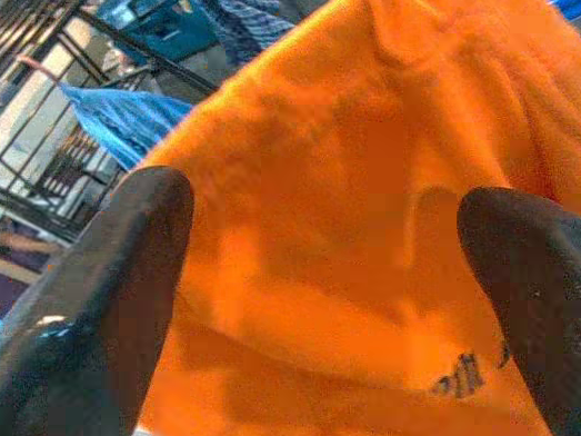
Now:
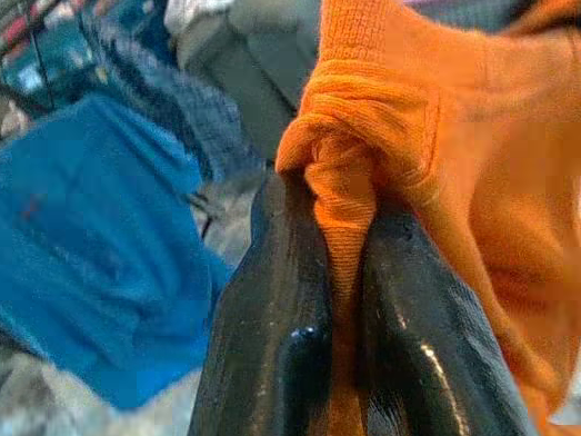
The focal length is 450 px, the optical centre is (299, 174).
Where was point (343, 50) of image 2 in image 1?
moved
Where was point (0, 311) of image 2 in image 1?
hidden
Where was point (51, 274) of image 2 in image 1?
hidden
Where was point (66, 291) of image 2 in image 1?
hidden
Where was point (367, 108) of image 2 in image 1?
moved
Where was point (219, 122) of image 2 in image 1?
hidden
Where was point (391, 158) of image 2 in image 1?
moved
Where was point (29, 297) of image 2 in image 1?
hidden
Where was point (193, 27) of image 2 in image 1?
out of view
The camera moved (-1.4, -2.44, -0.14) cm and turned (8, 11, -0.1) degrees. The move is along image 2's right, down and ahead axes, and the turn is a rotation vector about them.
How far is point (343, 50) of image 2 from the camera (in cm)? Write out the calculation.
Same point in image 1: it moved, so can't triangulate
Depth ≈ 7.5 cm
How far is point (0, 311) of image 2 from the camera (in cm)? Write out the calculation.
Same point in image 1: hidden, so can't triangulate
Depth ≈ 72.2 cm
